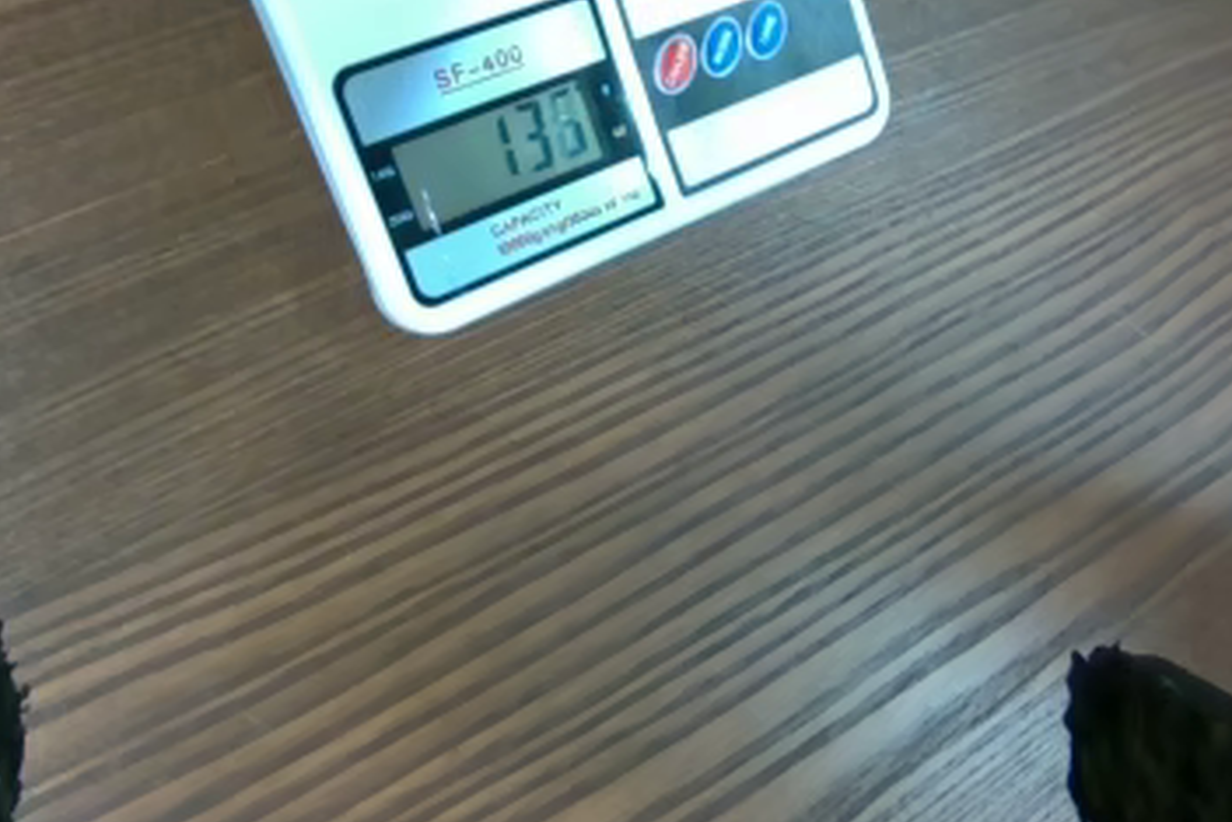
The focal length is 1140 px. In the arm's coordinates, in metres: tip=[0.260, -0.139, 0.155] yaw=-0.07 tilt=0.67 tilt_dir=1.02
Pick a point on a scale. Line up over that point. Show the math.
Scale: pixel (582, 57)
Spot straight below the gripper: (300, 541)
Offset right in the picture ≈ 0.058 m
Offset up in the picture ≈ 0.112 m
Picture right, in the arm's axes = (cos(yaw), sin(yaw)) = (cos(-0.07), sin(-0.07)) = (0.998, -0.070)
Picture up, in the arm's axes = (-sin(yaw), cos(yaw)) = (0.070, 0.998)
Move = offset right × picture right + offset up × picture up = 0.058 × (0.998, -0.070) + 0.112 × (0.070, 0.998) = (0.066, 0.108) m
Goal = tip + move = (0.260, -0.139) + (0.066, 0.108) = (0.326, -0.031) m
Length of the move = √(0.066² + 0.108²) = 0.127 m
Lined up to begin with (within 0.02 m)? 0.127 ≥ 0.02, so no
